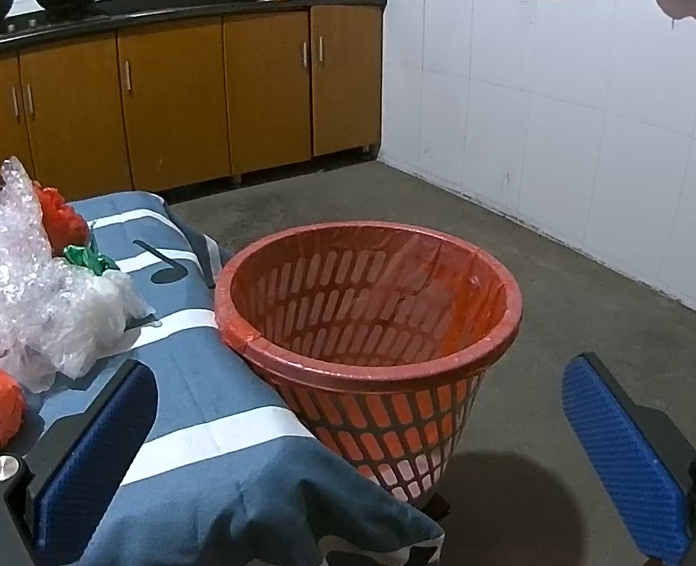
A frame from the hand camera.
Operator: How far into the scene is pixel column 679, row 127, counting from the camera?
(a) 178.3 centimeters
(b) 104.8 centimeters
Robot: (b) 104.8 centimeters
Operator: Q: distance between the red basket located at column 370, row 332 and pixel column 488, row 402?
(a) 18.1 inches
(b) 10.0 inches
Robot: (a) 18.1 inches
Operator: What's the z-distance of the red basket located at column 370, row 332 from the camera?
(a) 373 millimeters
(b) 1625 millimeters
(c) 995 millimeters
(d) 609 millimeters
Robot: (d) 609 millimeters
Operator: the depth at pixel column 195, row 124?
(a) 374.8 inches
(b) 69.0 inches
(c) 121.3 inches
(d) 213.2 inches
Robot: (b) 69.0 inches
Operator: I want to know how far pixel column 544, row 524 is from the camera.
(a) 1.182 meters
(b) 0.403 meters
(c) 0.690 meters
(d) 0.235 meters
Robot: (c) 0.690 meters
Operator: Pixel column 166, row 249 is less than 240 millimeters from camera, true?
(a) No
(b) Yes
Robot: (a) No
